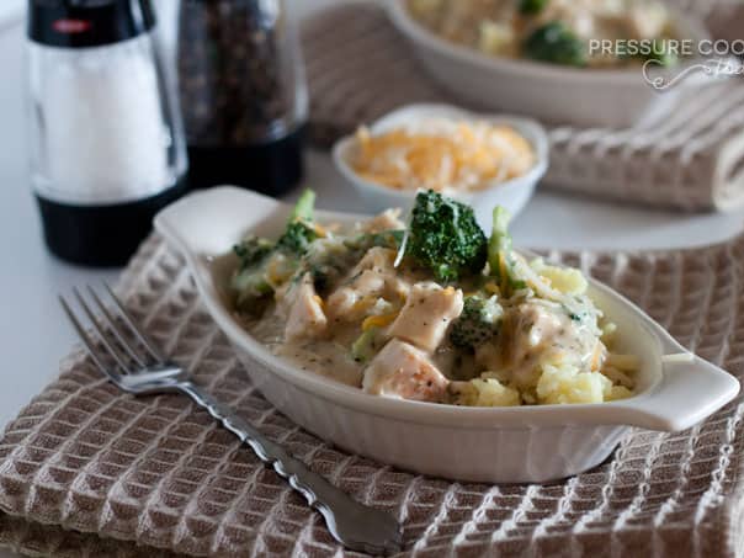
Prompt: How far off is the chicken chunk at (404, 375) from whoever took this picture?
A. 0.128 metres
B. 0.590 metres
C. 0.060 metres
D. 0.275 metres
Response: B

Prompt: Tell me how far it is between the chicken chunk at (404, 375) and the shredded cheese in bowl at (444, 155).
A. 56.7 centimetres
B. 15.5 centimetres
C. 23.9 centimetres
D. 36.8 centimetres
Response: C

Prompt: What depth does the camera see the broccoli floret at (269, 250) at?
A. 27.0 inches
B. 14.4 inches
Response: A

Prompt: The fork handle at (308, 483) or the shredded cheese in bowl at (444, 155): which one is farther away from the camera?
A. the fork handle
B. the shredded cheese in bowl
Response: B

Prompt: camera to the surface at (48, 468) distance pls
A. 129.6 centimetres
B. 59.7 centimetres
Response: B

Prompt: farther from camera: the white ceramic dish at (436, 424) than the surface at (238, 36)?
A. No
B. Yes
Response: A

